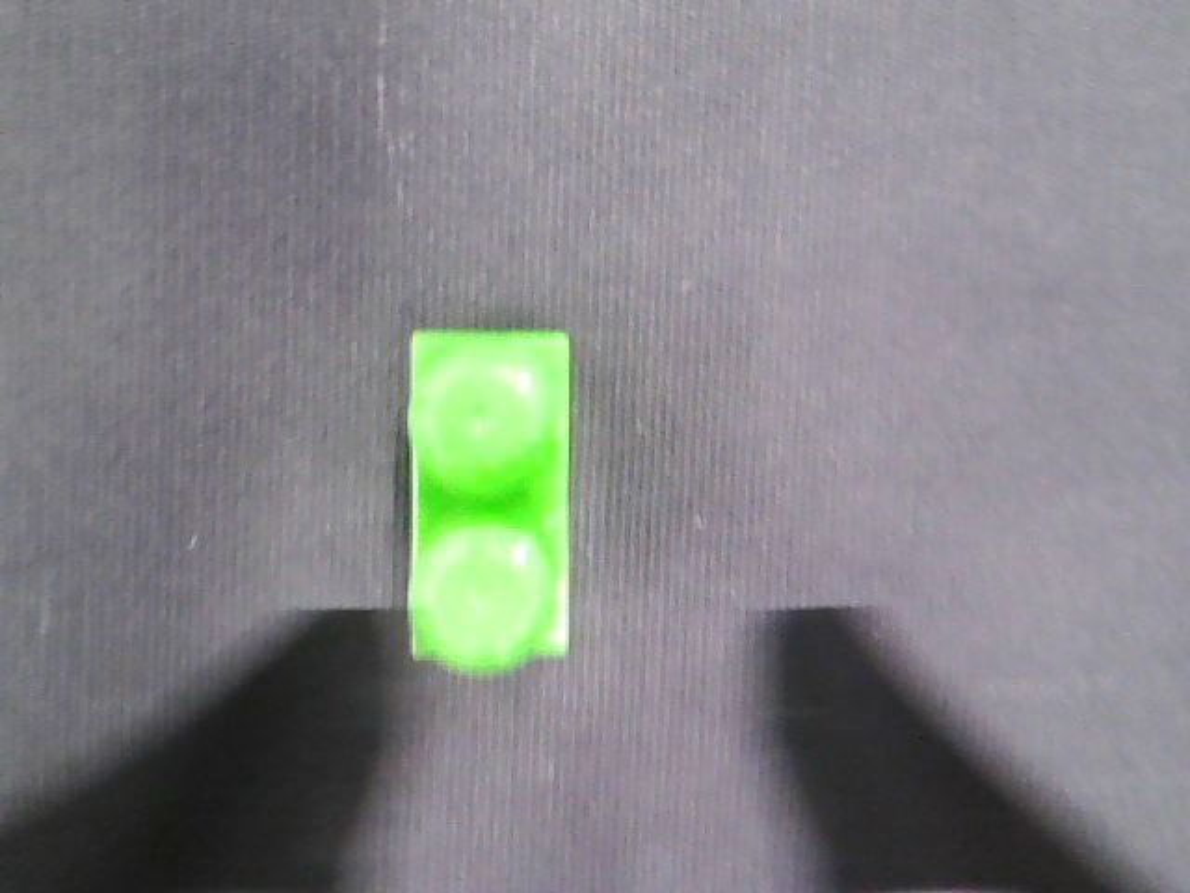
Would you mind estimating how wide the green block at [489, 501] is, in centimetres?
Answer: 3.0 cm
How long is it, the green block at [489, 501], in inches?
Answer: 2.5 in
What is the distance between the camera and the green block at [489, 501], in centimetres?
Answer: 18.1 cm
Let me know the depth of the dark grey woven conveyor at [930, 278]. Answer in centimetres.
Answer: 20.8 cm
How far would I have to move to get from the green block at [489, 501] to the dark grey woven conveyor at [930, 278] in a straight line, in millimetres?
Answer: 111 mm
